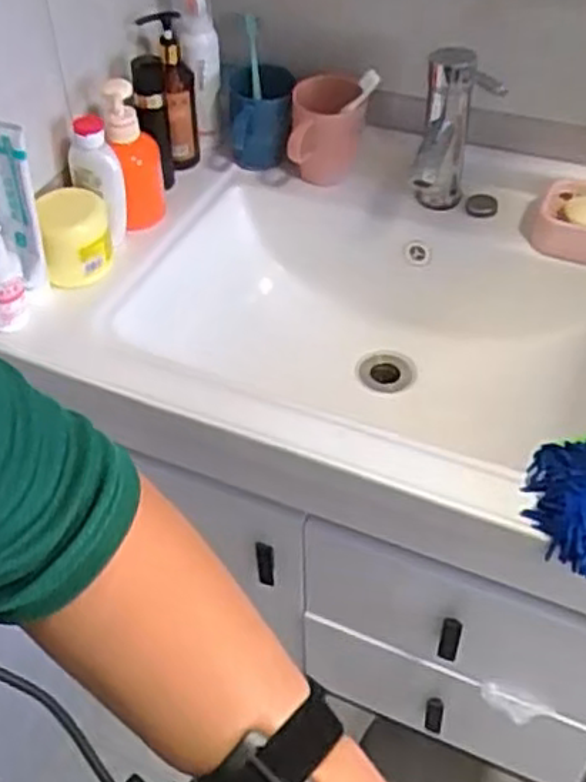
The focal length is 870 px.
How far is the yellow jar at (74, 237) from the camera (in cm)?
92.1
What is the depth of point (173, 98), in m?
0.974
